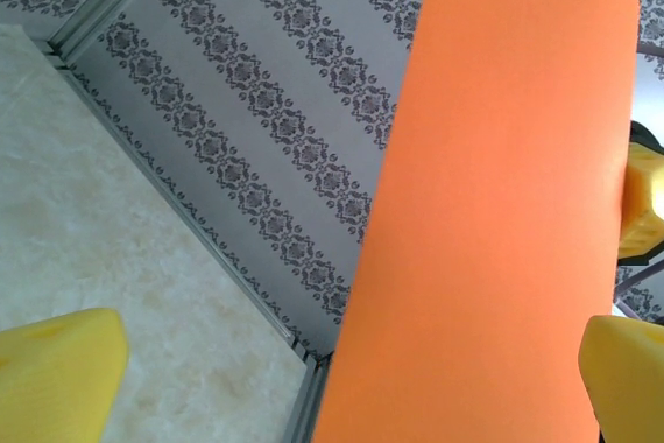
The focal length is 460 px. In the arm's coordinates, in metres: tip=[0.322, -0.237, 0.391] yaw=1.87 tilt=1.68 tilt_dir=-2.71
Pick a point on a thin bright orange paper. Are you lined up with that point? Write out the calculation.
Thin bright orange paper: pixel (488, 261)
Going straight down, the gripper lands: below the image
Error right in the image ≈ 0.025 m
Error up in the image ≈ 0.035 m
Image right, in the arm's axes = (cos(yaw), sin(yaw)) = (cos(1.87), sin(1.87)) = (-0.295, 0.956)
Image up, in the arm's axes = (-sin(yaw), cos(yaw)) = (-0.956, -0.295)
Move = error right * image right + error up * image up = 0.025 * (-0.295, 0.956) + 0.035 * (-0.956, -0.295) = (-0.041, 0.014) m
Target = tip + move = (0.322, -0.237) + (-0.041, 0.014) = (0.281, -0.223) m
Distance to move = sqrt((-0.041)^2 + 0.014^2) = 0.043 m
Lined up (within 0.02 m)? 0.043 >= 0.02, so no
